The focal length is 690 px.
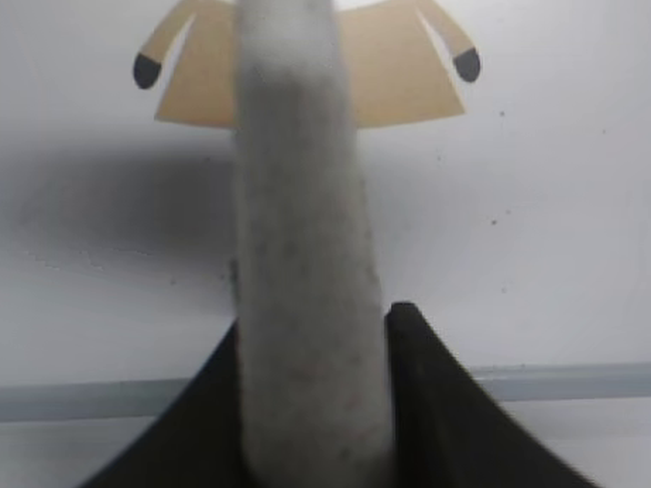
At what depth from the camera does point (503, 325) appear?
0.482ft

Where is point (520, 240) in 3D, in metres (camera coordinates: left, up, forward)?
(-0.040, 0.001, 0.142)

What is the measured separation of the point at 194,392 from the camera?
9.2 cm

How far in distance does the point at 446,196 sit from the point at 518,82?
26mm

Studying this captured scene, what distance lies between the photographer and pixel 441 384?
0.09m

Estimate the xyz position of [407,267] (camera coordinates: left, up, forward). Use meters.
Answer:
(-0.017, -0.005, 0.144)

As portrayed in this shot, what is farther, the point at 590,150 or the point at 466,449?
the point at 590,150

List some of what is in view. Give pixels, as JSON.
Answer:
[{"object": "handle", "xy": [300, 165]}]

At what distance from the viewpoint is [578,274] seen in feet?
0.47

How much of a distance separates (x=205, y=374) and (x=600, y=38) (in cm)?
9.6

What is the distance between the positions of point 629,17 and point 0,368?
14.6 centimetres

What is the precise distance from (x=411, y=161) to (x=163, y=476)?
0.08 m

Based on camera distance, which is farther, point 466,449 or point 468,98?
point 468,98

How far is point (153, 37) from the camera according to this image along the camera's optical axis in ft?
0.43

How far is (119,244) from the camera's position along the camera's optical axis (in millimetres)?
143

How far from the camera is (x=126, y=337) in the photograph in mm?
148

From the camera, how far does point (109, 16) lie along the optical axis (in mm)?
130
